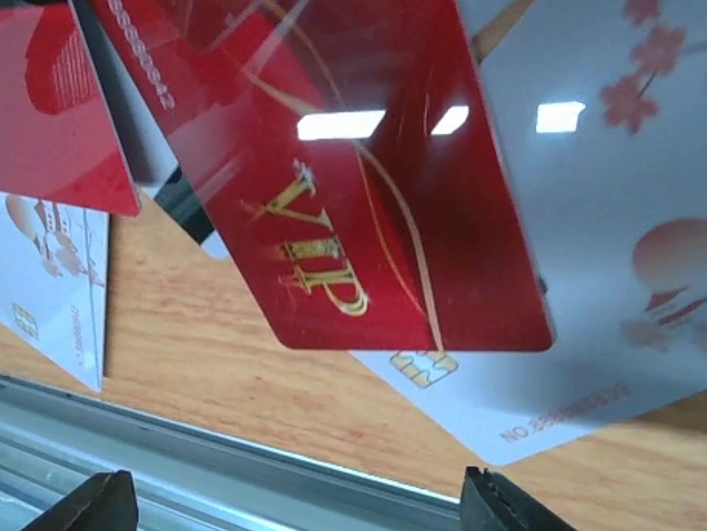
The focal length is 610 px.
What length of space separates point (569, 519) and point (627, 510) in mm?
13

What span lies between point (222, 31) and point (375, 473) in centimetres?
10.1

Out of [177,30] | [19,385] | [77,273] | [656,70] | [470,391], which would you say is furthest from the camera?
[19,385]

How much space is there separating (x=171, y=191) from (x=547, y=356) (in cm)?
7.1

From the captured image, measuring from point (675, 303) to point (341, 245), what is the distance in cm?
4.8

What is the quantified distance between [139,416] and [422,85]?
0.580ft

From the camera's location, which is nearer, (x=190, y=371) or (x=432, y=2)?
(x=432, y=2)

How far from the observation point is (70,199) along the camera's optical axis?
12.4 centimetres

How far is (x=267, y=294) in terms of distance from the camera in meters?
0.116

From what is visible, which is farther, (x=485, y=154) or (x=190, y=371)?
(x=190, y=371)

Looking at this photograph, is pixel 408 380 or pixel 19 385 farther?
pixel 19 385

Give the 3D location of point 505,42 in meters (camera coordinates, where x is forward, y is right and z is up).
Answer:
(0.071, 0.017, 0.025)

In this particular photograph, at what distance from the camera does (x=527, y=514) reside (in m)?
0.077

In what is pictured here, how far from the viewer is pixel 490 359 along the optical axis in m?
0.102

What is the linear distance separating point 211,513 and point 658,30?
18.4 centimetres

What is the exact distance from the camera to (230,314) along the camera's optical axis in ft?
0.414

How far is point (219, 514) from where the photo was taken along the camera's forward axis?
0.191m

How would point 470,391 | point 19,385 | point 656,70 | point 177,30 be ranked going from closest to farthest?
point 656,70 < point 177,30 < point 470,391 < point 19,385

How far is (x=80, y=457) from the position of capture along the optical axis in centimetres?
21.5

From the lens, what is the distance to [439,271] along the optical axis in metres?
0.095

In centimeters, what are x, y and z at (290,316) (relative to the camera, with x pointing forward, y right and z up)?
(11.7, -1.2, -1.0)

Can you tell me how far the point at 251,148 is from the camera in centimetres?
9.5

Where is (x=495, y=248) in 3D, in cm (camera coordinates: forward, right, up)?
(8.9, 2.0, 0.2)
